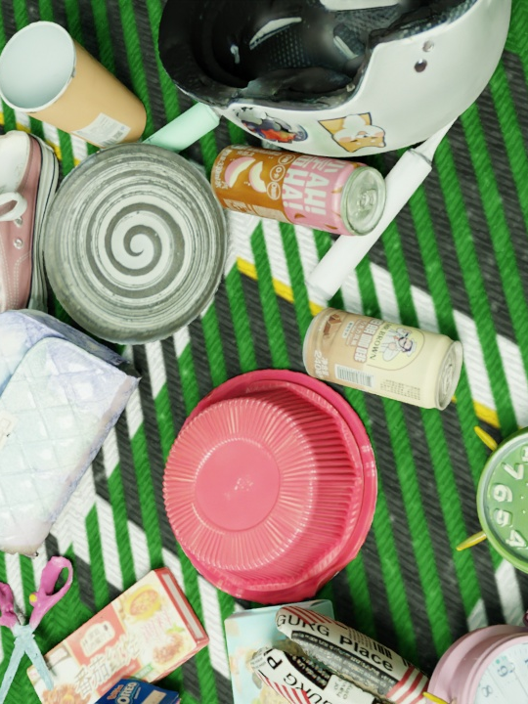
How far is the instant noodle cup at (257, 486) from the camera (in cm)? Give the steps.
Edges: (270, 369), (270, 603)
Actual size ~ 18.8 cm
Size in pixels = 603 - 369 = 234 px
Focal length ~ 900 px
Distance from the camera = focal length * actual size / size in pixels = 900 * 18.8 / 234 = 72.3 cm
